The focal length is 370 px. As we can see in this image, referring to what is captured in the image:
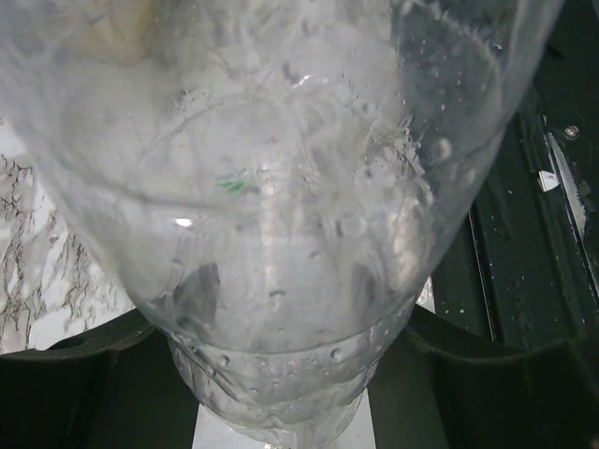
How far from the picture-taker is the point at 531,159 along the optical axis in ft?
0.876

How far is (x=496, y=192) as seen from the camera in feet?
0.856

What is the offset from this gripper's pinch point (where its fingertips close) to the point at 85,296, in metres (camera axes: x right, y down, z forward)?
(-0.147, 0.029, 0.108)

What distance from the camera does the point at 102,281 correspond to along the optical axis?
0.854 ft

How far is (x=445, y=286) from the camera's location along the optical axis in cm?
24.3

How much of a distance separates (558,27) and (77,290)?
0.431 metres

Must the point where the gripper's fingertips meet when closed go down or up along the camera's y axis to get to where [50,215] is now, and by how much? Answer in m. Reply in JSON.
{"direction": "up", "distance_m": 0.029}

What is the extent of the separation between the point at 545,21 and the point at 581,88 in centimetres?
7.1

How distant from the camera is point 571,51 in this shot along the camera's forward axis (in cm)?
29.2

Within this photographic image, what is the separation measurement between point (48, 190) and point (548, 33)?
1.411ft

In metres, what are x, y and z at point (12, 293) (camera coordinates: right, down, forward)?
(-0.210, 0.047, 0.263)

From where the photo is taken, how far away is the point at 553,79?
0.285 m

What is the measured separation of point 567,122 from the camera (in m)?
0.270

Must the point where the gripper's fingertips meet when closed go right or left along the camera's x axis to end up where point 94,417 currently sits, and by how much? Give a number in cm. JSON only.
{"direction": "left", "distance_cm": 3.0}

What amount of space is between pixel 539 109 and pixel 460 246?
5.06 inches

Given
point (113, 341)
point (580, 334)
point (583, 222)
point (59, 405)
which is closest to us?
point (59, 405)

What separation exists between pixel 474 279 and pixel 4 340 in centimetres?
32.5

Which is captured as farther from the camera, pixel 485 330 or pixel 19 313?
pixel 19 313

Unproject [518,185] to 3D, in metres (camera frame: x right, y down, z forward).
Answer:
(0.155, -0.031, 0.261)

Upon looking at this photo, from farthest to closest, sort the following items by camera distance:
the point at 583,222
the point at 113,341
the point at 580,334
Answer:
the point at 583,222
the point at 580,334
the point at 113,341

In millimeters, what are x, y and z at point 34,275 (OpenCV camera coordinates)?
(-197, 34, 267)

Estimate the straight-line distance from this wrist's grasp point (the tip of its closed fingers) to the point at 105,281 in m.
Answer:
0.175

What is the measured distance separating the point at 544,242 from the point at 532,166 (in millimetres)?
59

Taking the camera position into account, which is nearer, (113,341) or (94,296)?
(113,341)

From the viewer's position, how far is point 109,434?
7.1 cm

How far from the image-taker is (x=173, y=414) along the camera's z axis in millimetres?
100
